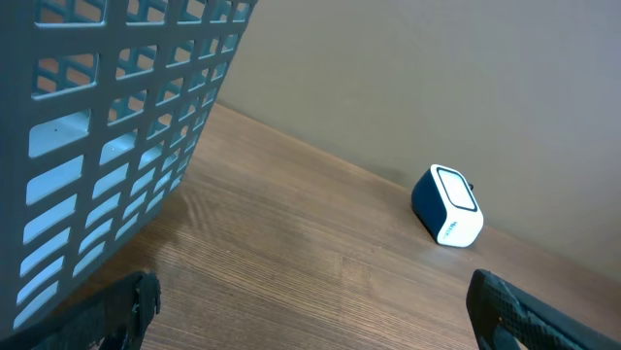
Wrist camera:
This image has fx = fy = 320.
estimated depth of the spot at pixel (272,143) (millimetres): 558
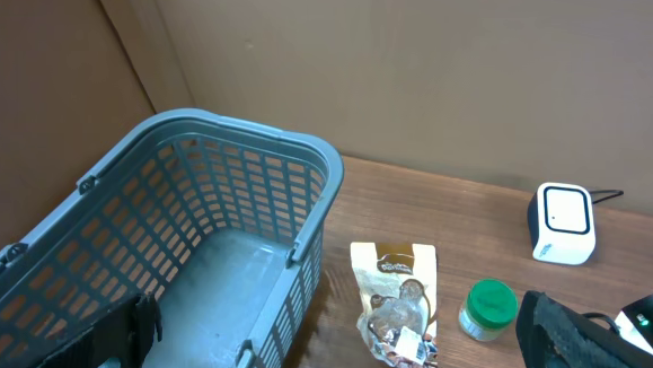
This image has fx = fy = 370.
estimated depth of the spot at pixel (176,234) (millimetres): 619
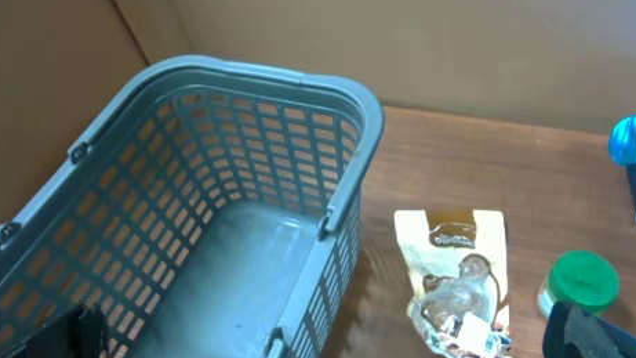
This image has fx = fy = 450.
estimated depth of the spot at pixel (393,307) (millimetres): 592
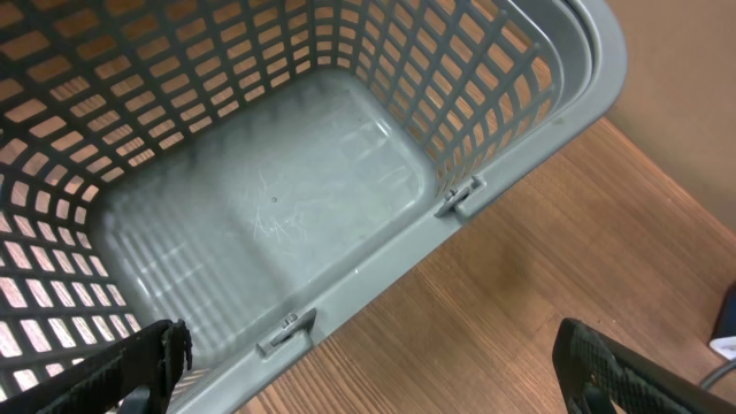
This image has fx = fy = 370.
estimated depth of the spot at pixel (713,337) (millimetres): 458
